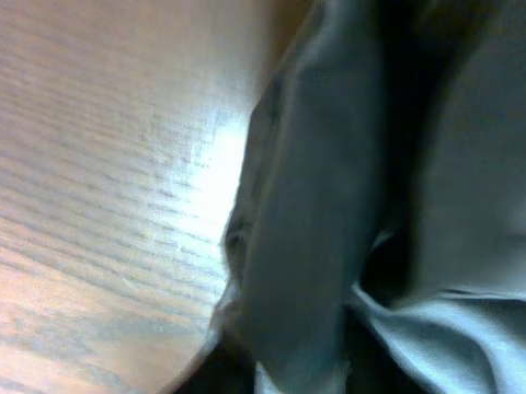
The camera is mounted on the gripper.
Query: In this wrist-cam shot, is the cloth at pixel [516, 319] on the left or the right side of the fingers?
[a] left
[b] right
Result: b
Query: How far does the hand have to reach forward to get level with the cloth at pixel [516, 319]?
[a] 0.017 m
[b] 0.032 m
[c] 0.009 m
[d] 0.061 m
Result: b
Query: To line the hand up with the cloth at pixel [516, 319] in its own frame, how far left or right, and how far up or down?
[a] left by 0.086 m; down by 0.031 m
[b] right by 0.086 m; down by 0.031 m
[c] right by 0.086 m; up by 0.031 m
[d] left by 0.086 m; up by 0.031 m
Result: b
